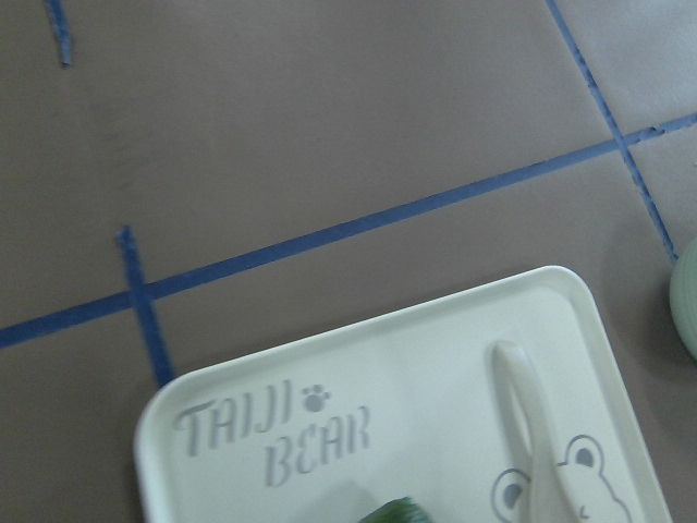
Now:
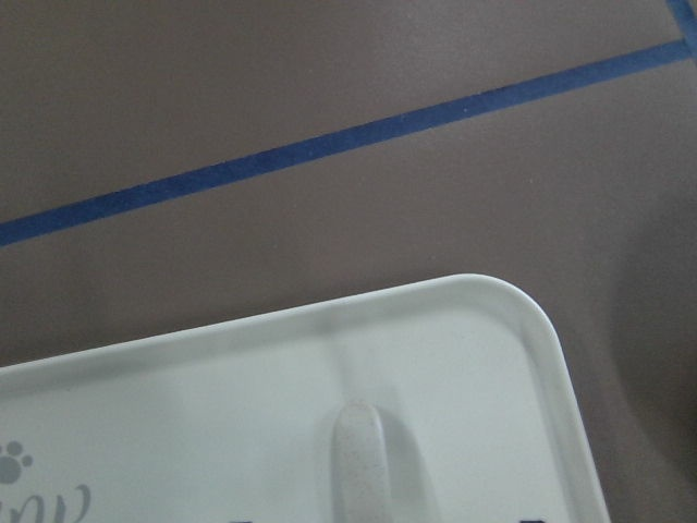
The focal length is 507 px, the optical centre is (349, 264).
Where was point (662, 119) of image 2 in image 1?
[611, 182]
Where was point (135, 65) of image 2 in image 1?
[338, 139]
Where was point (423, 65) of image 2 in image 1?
[498, 147]
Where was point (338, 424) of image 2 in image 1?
[492, 354]
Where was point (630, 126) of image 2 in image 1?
[598, 186]
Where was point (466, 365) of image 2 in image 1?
[546, 316]
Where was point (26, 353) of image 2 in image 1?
[308, 328]
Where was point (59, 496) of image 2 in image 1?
[349, 415]
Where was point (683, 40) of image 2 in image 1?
[614, 139]
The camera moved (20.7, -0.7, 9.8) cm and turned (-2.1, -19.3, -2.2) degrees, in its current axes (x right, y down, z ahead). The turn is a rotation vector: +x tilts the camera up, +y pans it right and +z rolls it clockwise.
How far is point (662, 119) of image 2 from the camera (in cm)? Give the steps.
Same point in image 1: (611, 182)
Lens distortion: small
With the camera's turn undone = (611, 182) rotated by (2.1, 19.3, 2.2) degrees = (894, 153)
Parallax in x = 894 - 662 = 232 px
Pixels from centre = 894 - 349 = 545 px
Depth = (focal length · move right - pixels from centre · move ahead) / parallax = (507 · 20.7 - 545 · 9.8) / 232 = (10494.9 - 5341) / 232 = 5153.9 / 232 = 22.2 cm
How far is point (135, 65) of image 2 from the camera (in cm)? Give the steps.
Same point in image 1: (338, 139)
Lens distortion: small
With the camera's turn undone = (338, 139) rotated by (2.1, 19.3, 2.2) degrees = (521, 115)
Parallax in x = 521 - 135 = 386 px
Pixels from centre = 521 - 349 = 172 px
Depth = (focal length · move right - pixels from centre · move ahead) / parallax = (507 · 20.7 - 172 · 9.8) / 386 = (10494.9 - 1685.6) / 386 = 8809.3 / 386 = 22.8 cm
